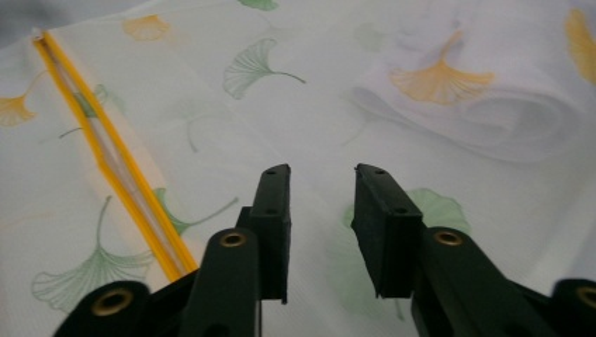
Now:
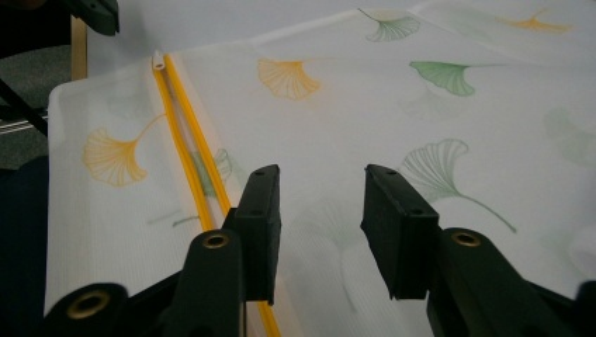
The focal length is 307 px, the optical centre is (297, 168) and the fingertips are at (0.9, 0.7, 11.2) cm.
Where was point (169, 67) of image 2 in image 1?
[49, 40]
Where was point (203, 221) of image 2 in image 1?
[86, 131]
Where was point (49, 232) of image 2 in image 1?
out of view
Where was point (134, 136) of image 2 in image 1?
[22, 92]
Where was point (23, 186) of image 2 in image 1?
out of view
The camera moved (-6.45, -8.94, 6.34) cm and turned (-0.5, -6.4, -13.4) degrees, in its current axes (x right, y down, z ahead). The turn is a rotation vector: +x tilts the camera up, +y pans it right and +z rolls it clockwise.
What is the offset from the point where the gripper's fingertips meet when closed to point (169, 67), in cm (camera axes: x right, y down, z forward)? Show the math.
Match in image 1: (49, 40)
Lens distortion: small
Without the rotation = (49, 40) rotated by (0.5, 6.4, 13.4) degrees = (133, 0)
Parallax in y = 0 - 67 = -67 px
Pixels from centre = 0 - 168 = -168 px
Depth = (focal length · move down - pixels from centre · move ahead) / parallax = (307 · (-8.94) - (-168) · 6.34) / (-67) = (-2744.58 - (-1065.12)) / (-67) = -1679.46 / (-67) = 25.1 cm
Right of the camera = (x - centre x) · depth / focal length = (169 - 297) · 25.1 / 307 = -10.5 cm
Down from the camera = (y - centre y) · depth / focal length = (67 - 168) · 25.1 / 307 = -8.3 cm
Offset = (right, down, depth) - fingertips = (-10.5, -8.3, 25.1) - (0.9, 0.7, 11.2) = (-11.4, -9.0, 13.9) cm
If I closed now, would that point be between the fingertips? no
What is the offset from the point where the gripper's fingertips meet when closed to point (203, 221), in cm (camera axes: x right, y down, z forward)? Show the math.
Match in image 1: (86, 131)
Lens distortion: small
Without the rotation = (86, 131) rotated by (0.5, 6.4, 13.4) degrees = (146, 90)
Parallax in y = 90 - 221 = -131 px
Pixels from centre = 90 - 168 = -78 px
Depth = (focal length · move down - pixels from centre · move ahead) / parallax = (307 · (-8.94) - (-78) · 6.34) / (-131) = (-2744.58 - (-494.52)) / (-131) = -2250.06 / (-131) = 17.2 cm
Right of the camera = (x - centre x) · depth / focal length = (203 - 297) · 17.2 / 307 = -5.3 cm
Down from the camera = (y - centre y) · depth / focal length = (221 - 168) · 17.2 / 307 = 3.0 cm
Offset = (right, down, depth) - fingertips = (-5.3, 3.0, 17.2) - (0.9, 0.7, 11.2) = (-6.2, 2.3, 6.0) cm
If I closed now, would that point be between the fingertips? no
